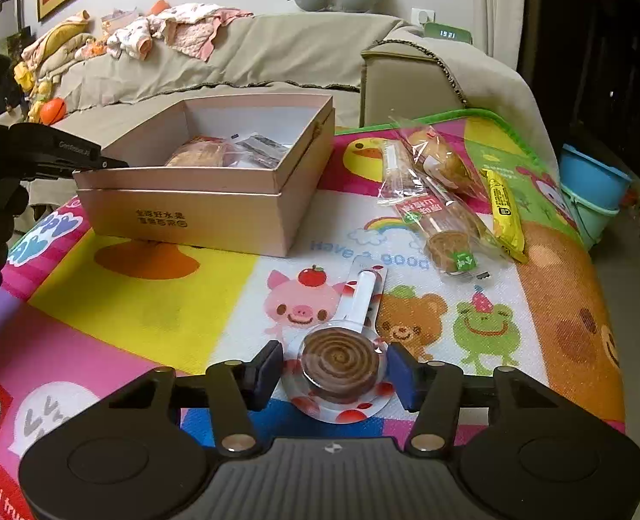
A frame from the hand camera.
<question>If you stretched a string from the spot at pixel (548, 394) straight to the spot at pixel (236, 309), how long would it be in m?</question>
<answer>~0.17 m</answer>
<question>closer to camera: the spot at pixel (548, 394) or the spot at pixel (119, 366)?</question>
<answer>It looks like the spot at pixel (548, 394) is nearer.</answer>
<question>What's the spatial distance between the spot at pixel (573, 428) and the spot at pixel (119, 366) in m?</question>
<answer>Roughly 0.21 m in a straight line.</answer>
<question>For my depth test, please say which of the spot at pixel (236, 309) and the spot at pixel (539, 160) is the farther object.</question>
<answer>The farther one is the spot at pixel (539, 160).</answer>
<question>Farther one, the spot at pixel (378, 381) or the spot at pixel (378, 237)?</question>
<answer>The farther one is the spot at pixel (378, 237).</answer>
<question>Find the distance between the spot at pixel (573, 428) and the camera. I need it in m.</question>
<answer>The spot at pixel (573, 428) sits about 0.05 m away.</answer>
